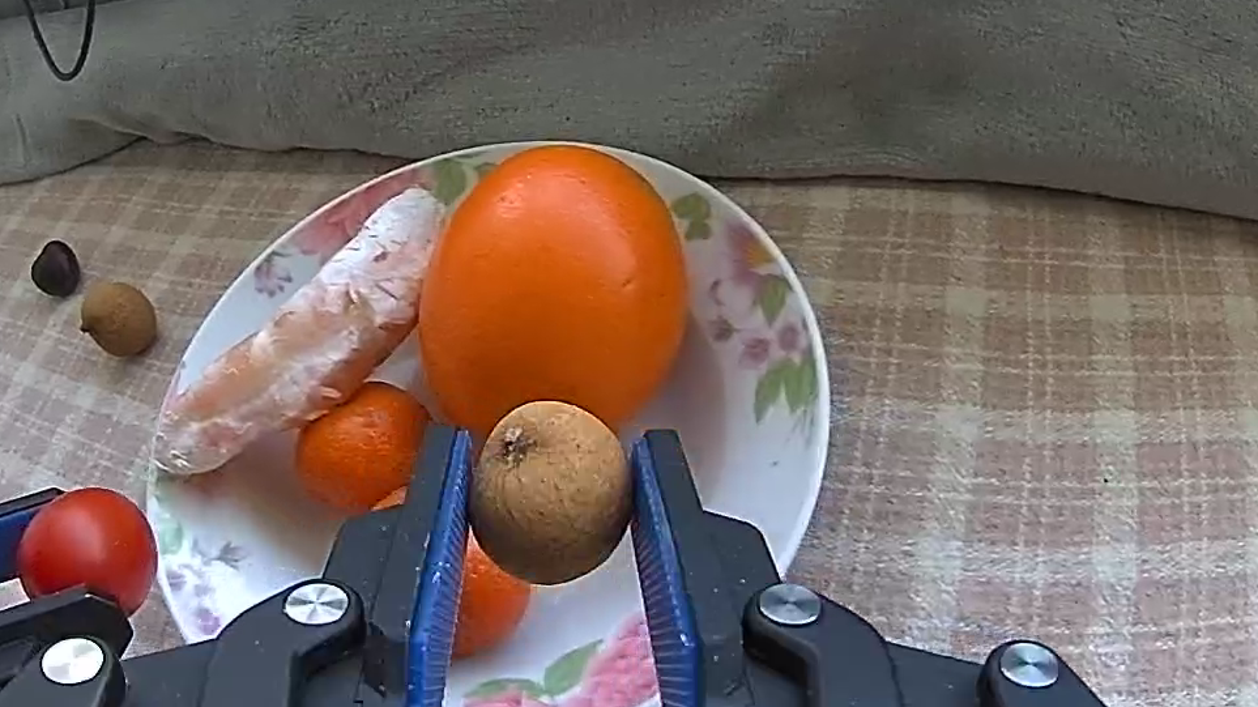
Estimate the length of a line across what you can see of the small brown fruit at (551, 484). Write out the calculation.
Physical span ≈ 2.8 cm
Endpoints: (551, 401), (551, 584)
Apparent span = 584 - 401 = 183 px
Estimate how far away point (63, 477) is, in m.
0.25
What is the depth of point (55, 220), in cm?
35.8
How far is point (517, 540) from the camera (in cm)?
10.9
